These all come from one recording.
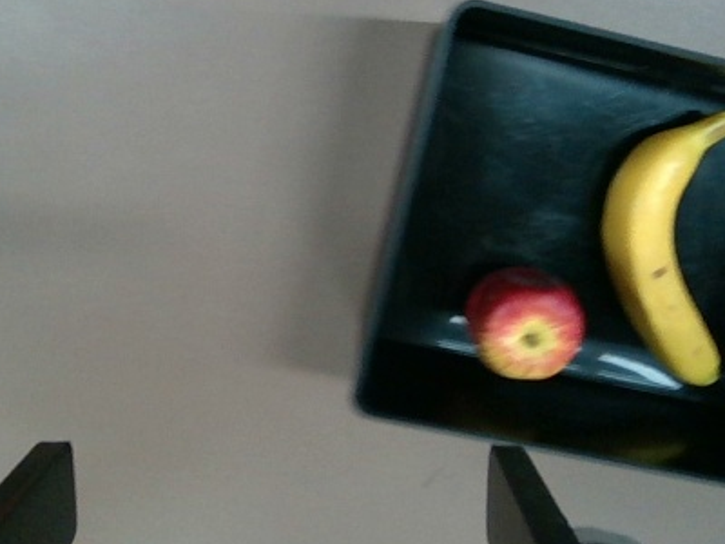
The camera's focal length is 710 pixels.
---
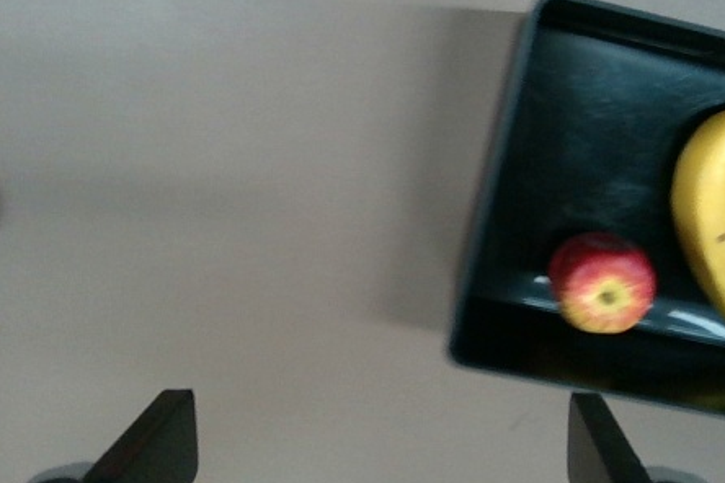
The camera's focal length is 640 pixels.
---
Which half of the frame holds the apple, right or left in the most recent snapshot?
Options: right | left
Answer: right
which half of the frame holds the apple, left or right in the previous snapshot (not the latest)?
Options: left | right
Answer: right
